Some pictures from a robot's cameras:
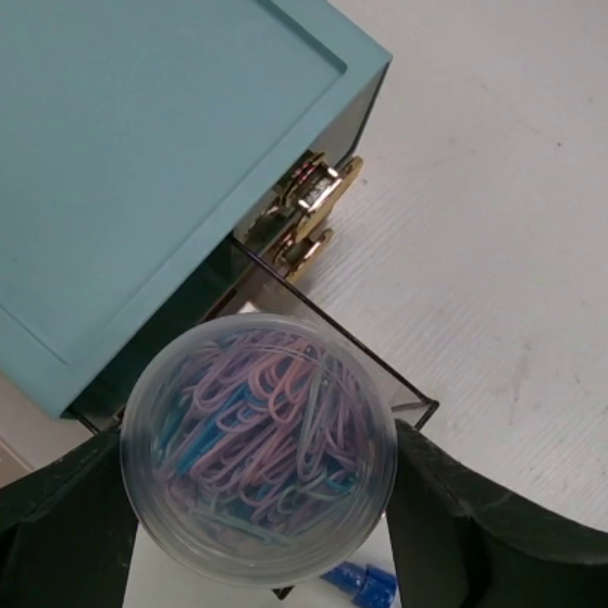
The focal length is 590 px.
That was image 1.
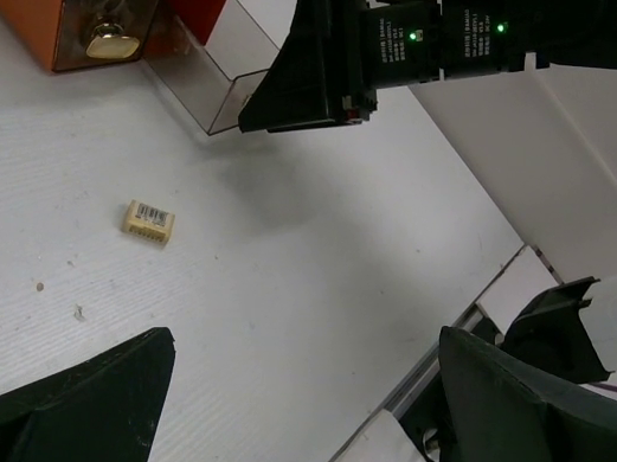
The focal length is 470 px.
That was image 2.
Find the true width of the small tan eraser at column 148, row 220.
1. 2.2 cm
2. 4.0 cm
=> 1
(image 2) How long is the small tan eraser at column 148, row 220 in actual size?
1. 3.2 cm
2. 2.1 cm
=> 1
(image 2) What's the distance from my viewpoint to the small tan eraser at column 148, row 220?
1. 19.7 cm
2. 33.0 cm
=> 2
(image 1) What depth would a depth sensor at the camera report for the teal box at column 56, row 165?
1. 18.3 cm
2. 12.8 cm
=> 1
